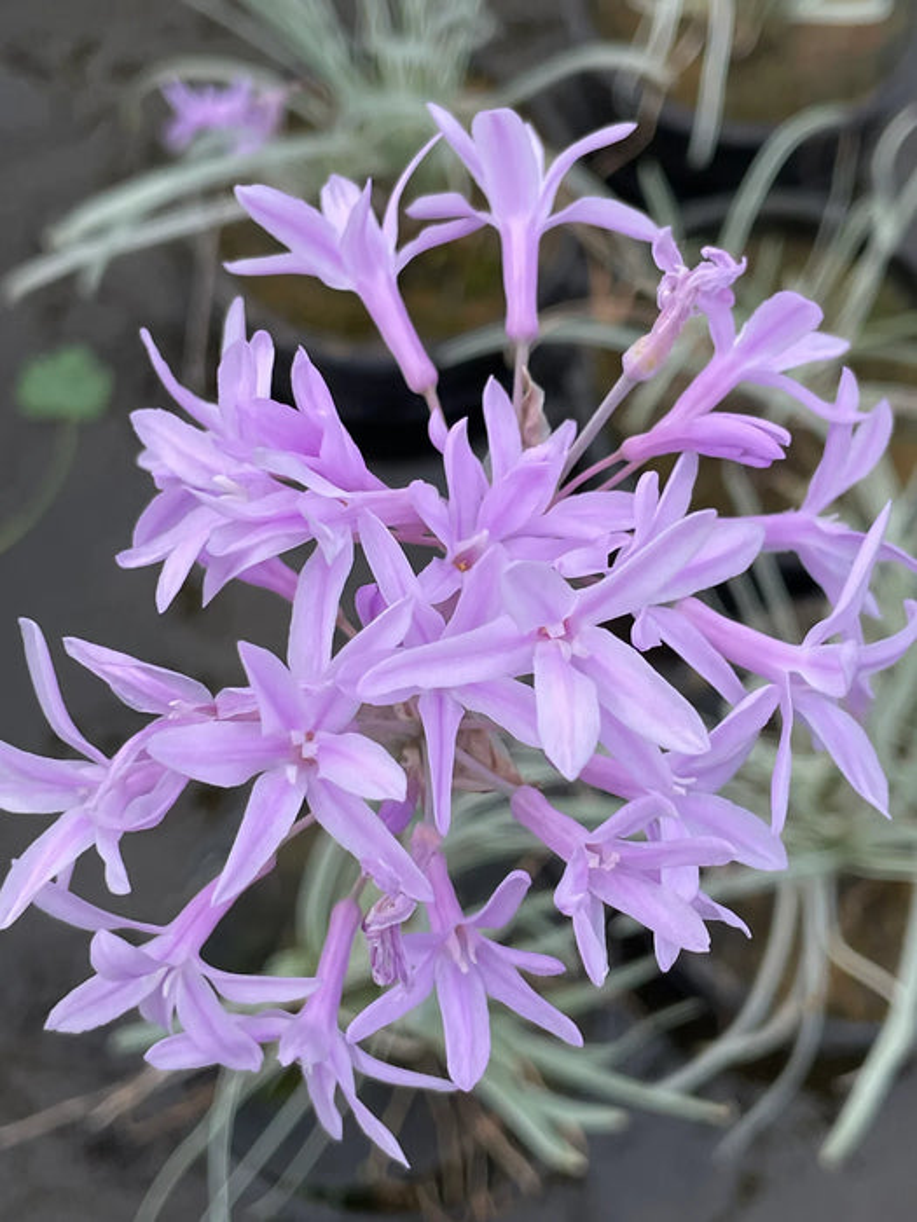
pixel column 863, row 940 distance from viewpoint (m) = 0.596
the flower cluster @ column 222, row 114 depth (m) = 0.658
real distance the grey-green leaf @ column 65, row 386 to the flower cluster @ column 222, row 114 (m) = 0.113
the grey-green leaf @ column 65, row 386 camera distance (m) = 0.691
depth of the nursery pot @ column 437, row 316 (m) = 0.662
